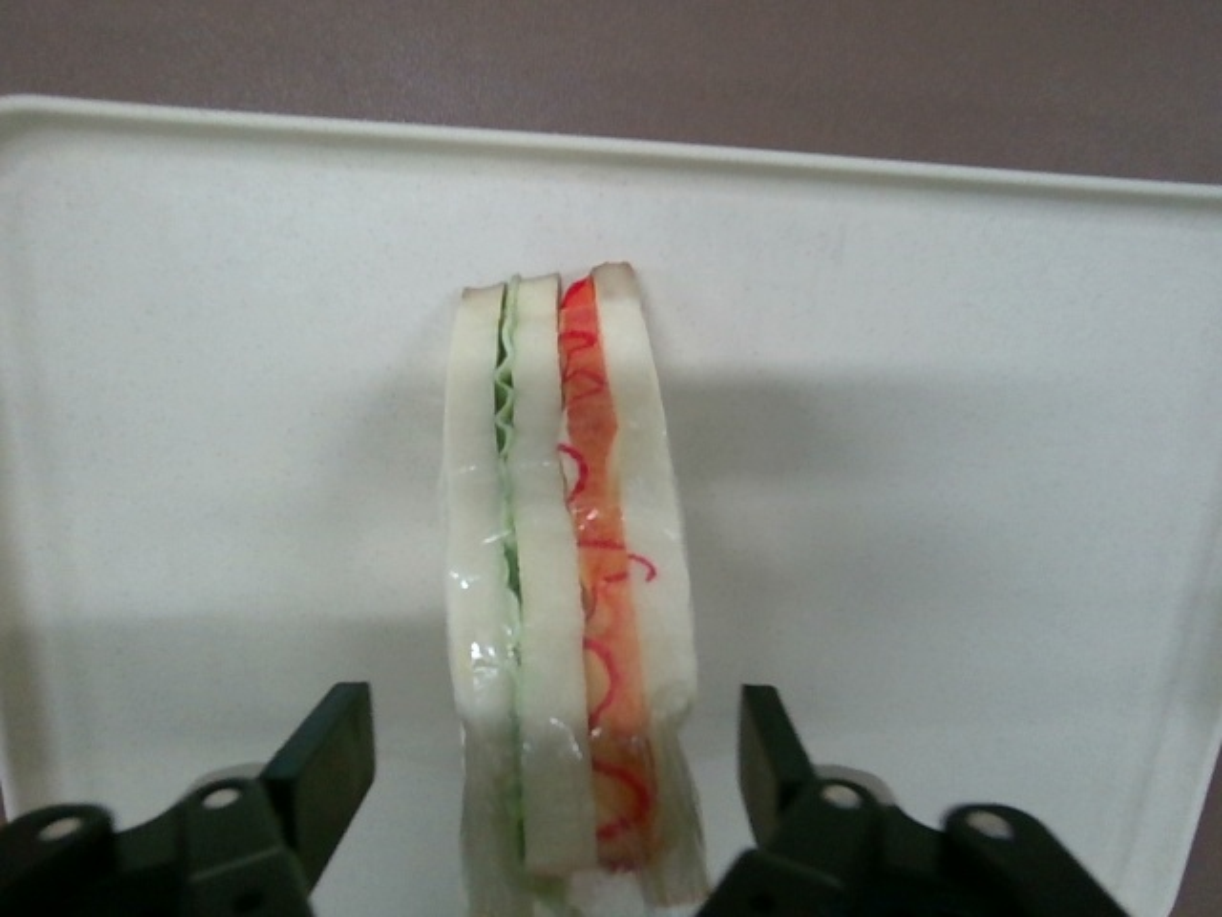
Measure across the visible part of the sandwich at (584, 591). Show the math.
True size ≈ 4.8 cm
Edges: (446, 600), (689, 586)
Apparent size = √((689 - 446)² + (600 - 586)²) = 243 px
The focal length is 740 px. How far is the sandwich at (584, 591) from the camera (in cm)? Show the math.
Distance = focal length · true size / apparent size = 740 · 4.8 / 243 = 14.6 cm
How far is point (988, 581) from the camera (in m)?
0.234
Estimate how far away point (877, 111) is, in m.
0.196
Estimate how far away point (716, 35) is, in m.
0.189
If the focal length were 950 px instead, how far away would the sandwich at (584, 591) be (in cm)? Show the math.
Distance = focal length · true size / apparent size = 950 · 4.8 / 243 = 18.8 cm
